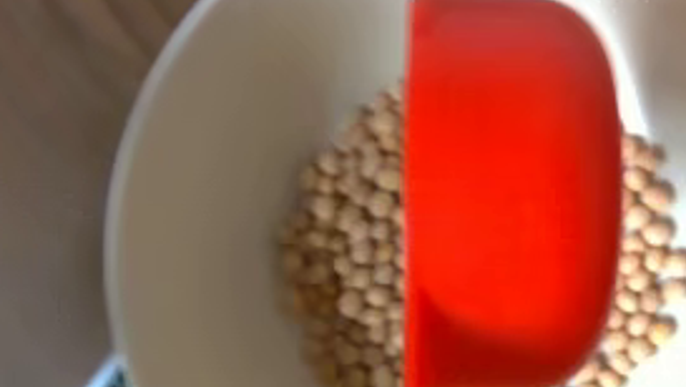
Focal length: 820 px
What depth would a depth sensor at the camera report for the point at 265,275? (Unit: centimeters) Round it.
24 cm
Please determine whether the point at 76,358 is closer to the camera than the point at 621,54. Return a boolean.
false
how much farther is the point at 260,1 compared to the point at 488,162
(Unit: centimeters) Round it.
11 cm
Depth of the point at 528,182 from the viewer? (Unit: centimeters) Round it.
9 cm
From the point at 528,182, how far is the point at 265,275? (Unit: centimeters) Round it.
16 cm
Between the point at 76,358 and the point at 621,54, what's the distance? (Unit: centimeters) Round it.
23 cm
what depth is the point at 172,350 at
(Unit: centimeters) Round it.
20 cm
How far off is the point at 260,1 from the point at 172,350? (Unit: centimeters) Round it.
9 cm
